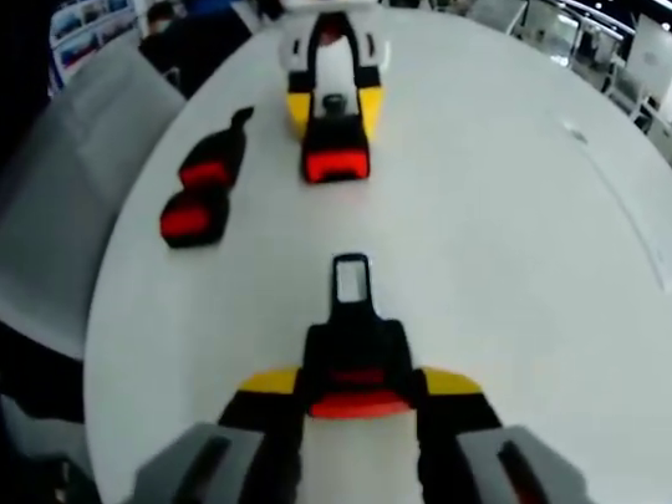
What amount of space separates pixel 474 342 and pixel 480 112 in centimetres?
27.3

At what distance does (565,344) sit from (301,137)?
0.278 meters

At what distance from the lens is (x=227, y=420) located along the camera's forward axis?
6.4 centimetres

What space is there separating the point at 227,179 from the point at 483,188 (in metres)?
0.207

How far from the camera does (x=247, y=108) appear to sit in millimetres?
282

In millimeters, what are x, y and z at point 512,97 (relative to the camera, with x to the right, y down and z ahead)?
(267, -241, 283)

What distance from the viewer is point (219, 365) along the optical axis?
13.4cm

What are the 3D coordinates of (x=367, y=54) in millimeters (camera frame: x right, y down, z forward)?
(25, -172, 179)

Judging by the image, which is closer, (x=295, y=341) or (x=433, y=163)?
(x=295, y=341)

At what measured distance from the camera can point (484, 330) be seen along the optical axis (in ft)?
0.425

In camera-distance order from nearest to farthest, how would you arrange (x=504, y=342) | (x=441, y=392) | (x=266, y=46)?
(x=441, y=392) → (x=504, y=342) → (x=266, y=46)

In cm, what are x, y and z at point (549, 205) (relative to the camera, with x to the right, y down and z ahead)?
(18.6, -4.2, 17.1)

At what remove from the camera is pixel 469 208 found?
175mm

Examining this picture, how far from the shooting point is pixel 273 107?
0.936 ft

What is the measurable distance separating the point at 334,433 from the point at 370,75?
25.8cm

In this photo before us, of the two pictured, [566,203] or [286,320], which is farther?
[566,203]

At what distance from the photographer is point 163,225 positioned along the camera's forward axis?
15.9cm

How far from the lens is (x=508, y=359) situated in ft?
0.387

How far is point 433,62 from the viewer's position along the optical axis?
0.355m

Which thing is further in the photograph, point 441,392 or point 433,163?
point 433,163

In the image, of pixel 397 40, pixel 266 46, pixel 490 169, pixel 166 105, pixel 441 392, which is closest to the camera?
pixel 441 392

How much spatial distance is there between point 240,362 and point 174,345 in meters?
0.053

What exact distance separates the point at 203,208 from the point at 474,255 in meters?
0.184
